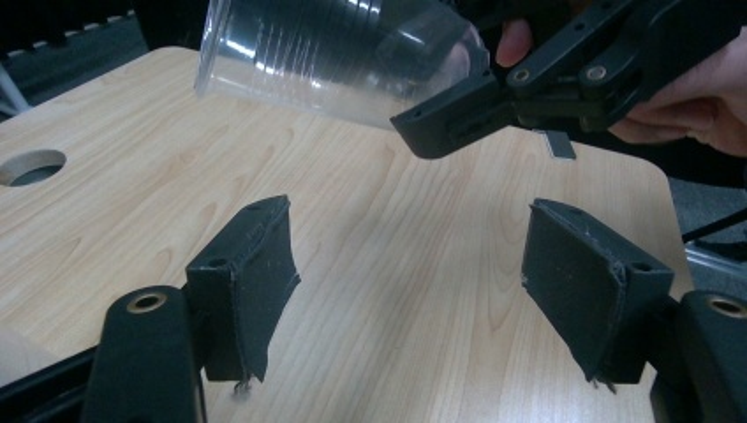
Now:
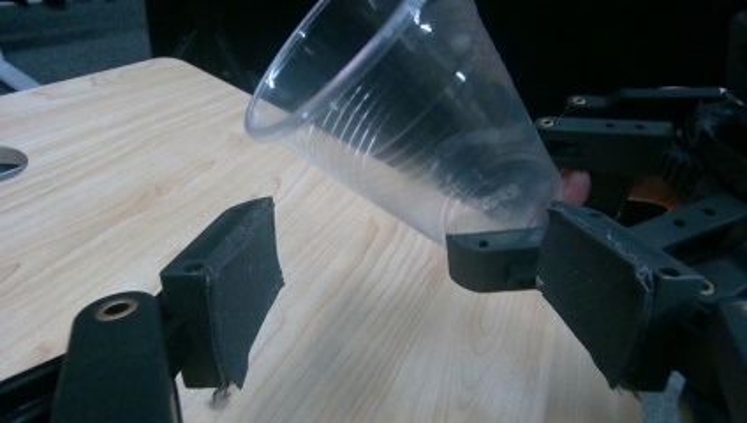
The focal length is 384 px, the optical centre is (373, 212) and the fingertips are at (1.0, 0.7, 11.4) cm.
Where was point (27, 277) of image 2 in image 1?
[89, 247]
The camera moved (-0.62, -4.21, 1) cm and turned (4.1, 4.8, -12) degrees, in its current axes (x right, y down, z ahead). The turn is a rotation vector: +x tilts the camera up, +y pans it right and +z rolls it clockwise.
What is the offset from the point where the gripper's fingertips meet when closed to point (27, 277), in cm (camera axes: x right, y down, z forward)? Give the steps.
Same point in image 1: (89, 247)
Lens distortion: small
With the camera's turn undone = (89, 247) rotated by (-4.1, -4.8, 12) degrees = (31, 210)
Disparity in y = 210 - 277 = -67 px
Pixels from centre = 210 - 212 = -2 px
Depth = (focal length * move down - pixels from centre * move ahead) / disparity = (384 * (-4.21) - (-2) * 1) / (-67) = (-1616.64 - (-2)) / (-67) = -1614.64 / (-67) = 24.1 cm
Right of the camera ≈ -22.0 cm
Down from the camera ≈ 4.2 cm
From the fingertips = (right, down, depth) - fingertips = (-22.0, 4.2, 24.1) - (1.0, 0.7, 11.4) = (-23.0, 3.5, 12.7) cm
Is that point where the fingertips would close? no
